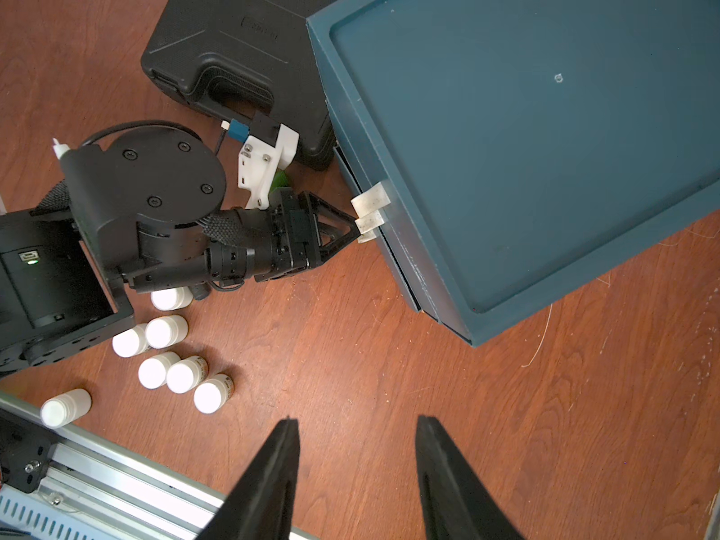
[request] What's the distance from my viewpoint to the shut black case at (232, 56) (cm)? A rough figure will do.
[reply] 33 centimeters
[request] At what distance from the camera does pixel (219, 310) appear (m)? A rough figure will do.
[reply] 0.39 meters
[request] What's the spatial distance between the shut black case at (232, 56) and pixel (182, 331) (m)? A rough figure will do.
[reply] 0.30 meters
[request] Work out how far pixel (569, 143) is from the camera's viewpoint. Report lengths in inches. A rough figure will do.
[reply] 6 inches
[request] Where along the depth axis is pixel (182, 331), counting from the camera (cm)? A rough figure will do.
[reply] 38 centimeters
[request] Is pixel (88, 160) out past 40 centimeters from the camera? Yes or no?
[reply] no
